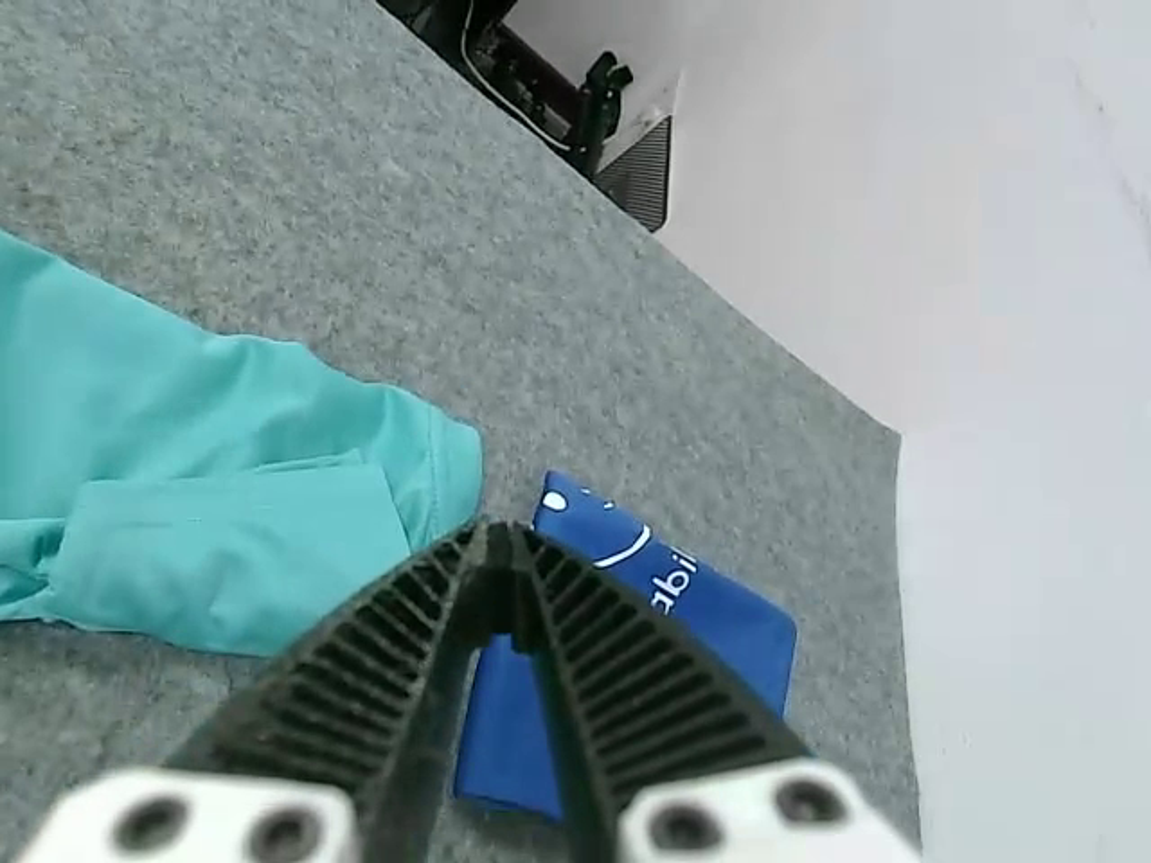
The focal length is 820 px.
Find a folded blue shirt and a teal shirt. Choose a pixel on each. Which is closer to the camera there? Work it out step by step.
Folded blue shirt: pixel (732, 640), depth: about 45.0 cm
Teal shirt: pixel (218, 506), depth: about 31.0 cm
Comparison: 31.0 < 45.0
Closer: teal shirt
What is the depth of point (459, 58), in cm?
166.1
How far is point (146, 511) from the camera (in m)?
0.291
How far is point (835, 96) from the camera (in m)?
1.107
